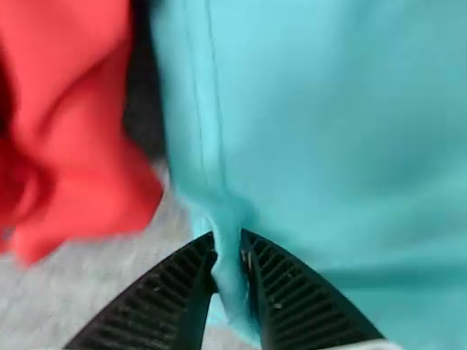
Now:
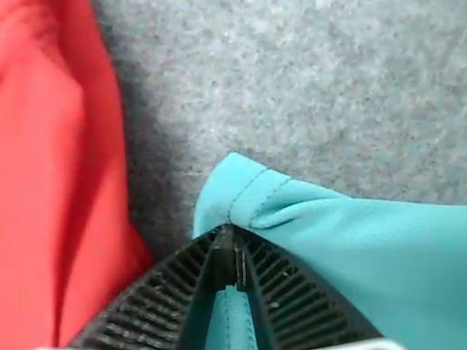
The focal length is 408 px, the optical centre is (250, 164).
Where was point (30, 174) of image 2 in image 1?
out of view
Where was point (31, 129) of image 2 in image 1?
out of view
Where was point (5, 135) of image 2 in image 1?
out of view
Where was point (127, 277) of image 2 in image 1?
on the gripper
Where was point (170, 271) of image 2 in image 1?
on the gripper
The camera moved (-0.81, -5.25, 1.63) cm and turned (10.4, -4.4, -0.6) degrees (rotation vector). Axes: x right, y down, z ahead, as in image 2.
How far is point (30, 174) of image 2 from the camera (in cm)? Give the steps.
In image 1: out of view, so can't triangulate
Depth by eye ~ 9.8 cm
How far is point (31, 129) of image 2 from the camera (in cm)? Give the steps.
In image 1: out of view, so can't triangulate
Depth by eye ~ 9.7 cm
